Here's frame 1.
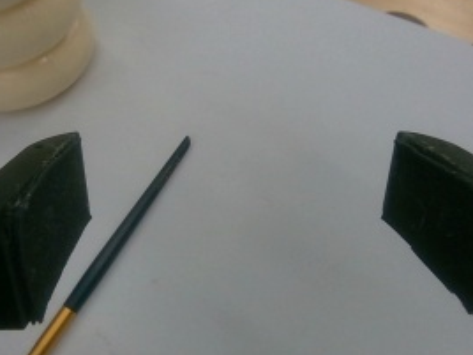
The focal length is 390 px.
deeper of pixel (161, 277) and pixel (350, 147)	Pixel (350, 147)
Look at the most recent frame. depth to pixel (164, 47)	26.5 centimetres
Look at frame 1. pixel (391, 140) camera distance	24.0 centimetres
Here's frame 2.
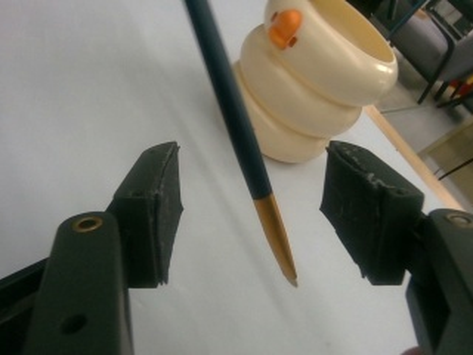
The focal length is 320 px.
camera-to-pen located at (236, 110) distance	9.4 centimetres
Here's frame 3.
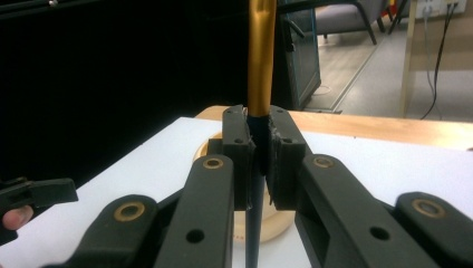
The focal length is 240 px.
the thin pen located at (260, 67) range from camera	9.1 centimetres
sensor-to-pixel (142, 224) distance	5.4 centimetres
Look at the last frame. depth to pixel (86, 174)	107.6 centimetres
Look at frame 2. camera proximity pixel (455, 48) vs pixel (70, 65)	Pixel (70, 65)
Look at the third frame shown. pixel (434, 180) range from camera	27.1 centimetres
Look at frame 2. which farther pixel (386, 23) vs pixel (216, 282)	Pixel (386, 23)
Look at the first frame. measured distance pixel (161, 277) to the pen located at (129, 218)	3.5 centimetres
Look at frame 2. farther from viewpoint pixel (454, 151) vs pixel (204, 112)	Pixel (454, 151)
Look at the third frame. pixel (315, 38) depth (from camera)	197.4 centimetres
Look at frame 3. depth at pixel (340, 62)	268.7 centimetres
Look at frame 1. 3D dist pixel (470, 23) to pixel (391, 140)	17.7 centimetres
